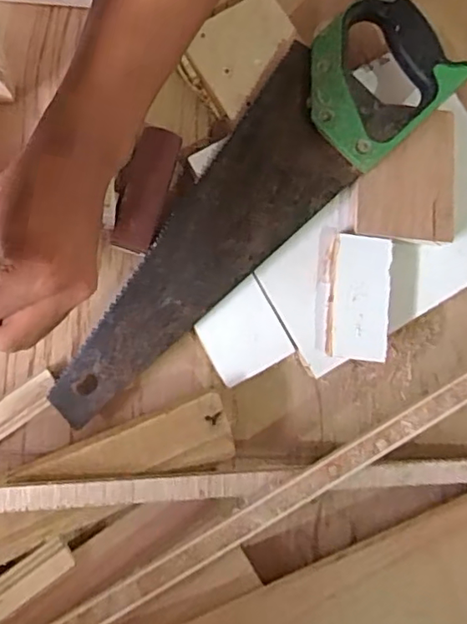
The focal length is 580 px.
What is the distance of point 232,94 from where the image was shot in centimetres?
47.8

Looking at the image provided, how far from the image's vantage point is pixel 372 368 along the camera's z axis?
0.515 metres

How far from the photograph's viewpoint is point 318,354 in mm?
482

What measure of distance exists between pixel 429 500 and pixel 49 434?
31.6 centimetres

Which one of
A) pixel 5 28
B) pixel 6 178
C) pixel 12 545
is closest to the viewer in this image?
pixel 6 178

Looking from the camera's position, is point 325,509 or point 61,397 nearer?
point 61,397

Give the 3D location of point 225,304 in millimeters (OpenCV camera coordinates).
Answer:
(-7, -8, 469)

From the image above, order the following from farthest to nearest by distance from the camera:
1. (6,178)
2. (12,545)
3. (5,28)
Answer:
1. (5,28)
2. (12,545)
3. (6,178)

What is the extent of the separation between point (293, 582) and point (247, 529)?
63 mm

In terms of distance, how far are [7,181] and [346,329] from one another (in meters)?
0.284

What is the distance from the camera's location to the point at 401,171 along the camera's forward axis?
47.8 cm

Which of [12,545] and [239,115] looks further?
[239,115]

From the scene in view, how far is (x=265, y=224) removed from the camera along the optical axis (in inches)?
18.17

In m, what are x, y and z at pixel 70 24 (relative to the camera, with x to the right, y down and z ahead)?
(-0.144, -0.255, 0.473)

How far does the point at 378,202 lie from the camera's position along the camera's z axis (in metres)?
0.475

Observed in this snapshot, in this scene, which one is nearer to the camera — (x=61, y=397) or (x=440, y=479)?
(x=61, y=397)

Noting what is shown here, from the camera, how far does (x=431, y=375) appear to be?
0.529 meters

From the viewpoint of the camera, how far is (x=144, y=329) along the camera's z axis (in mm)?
459

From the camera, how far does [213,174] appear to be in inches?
18.26

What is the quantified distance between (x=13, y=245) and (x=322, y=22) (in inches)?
14.84

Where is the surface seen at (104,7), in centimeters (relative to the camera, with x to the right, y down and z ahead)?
(-7.7, -18.2, 31.9)

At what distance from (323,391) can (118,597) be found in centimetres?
22.2

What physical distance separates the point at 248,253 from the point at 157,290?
0.256ft
